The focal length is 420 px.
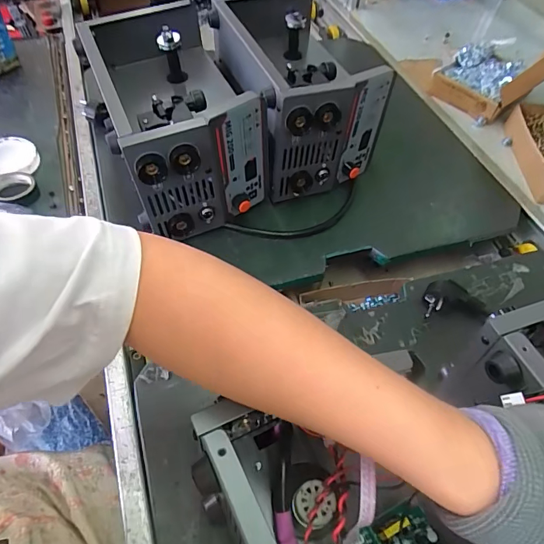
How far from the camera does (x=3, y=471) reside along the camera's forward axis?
0.446m

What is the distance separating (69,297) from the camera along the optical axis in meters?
0.218

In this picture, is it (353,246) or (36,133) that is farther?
(36,133)

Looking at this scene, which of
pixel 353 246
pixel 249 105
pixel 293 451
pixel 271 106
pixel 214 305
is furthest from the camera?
pixel 353 246

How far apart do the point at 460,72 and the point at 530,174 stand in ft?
0.895

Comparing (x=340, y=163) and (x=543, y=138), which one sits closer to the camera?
(x=340, y=163)

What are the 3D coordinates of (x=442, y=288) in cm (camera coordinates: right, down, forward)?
(20.3, 2.1, 49.4)

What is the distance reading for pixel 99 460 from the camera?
478 mm

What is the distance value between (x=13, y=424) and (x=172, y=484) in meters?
0.337

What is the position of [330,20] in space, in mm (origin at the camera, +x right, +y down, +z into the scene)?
(151, -642, 1098)

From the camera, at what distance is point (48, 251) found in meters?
0.222

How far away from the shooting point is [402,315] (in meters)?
0.503

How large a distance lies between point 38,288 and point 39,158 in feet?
1.734

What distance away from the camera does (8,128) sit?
0.658 m

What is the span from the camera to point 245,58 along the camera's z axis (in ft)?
2.006

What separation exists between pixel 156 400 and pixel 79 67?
2.227ft

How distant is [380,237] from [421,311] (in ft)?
0.398

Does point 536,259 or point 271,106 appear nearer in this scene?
point 271,106

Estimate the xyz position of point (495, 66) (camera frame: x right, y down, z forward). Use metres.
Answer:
(0.419, -0.382, 0.798)

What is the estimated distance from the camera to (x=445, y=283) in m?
0.501

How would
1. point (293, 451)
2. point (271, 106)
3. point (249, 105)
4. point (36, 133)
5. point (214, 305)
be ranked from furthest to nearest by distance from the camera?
1. point (36, 133)
2. point (271, 106)
3. point (249, 105)
4. point (293, 451)
5. point (214, 305)

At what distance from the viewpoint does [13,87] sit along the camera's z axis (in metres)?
0.751
